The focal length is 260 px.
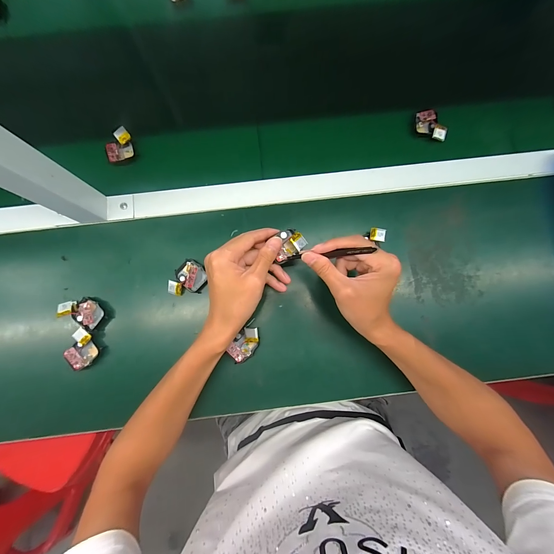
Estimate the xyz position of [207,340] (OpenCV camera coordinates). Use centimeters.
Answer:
(-7.9, 7.2, 30.0)

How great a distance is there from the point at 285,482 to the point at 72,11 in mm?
845

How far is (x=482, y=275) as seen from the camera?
1.287 ft

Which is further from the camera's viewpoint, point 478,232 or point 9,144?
point 478,232

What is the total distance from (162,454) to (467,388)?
0.380 meters

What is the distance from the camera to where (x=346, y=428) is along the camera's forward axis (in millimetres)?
409

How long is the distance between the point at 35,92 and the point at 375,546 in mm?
868

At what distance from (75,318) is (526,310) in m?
0.661

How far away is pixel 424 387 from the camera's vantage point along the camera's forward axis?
33.9cm

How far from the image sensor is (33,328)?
14.86 inches

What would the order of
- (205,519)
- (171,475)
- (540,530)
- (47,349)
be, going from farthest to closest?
(171,475) → (47,349) → (205,519) → (540,530)

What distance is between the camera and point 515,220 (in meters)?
0.407

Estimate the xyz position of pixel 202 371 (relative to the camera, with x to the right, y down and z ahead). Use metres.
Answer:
(-0.088, 0.112, 0.310)

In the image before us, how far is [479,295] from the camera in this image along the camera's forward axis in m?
0.389

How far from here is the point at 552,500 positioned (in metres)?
0.243

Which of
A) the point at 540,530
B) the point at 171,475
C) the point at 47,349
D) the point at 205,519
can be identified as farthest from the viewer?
the point at 171,475

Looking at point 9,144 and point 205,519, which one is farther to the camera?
point 205,519

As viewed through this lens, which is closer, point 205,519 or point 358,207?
point 205,519

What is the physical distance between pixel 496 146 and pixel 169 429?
24.98 inches

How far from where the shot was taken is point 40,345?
14.61 inches

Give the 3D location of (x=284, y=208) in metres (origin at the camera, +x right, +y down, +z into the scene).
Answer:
(0.012, -0.107, 0.409)

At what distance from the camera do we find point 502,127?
0.410 metres

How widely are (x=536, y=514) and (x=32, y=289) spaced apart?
64.1 centimetres
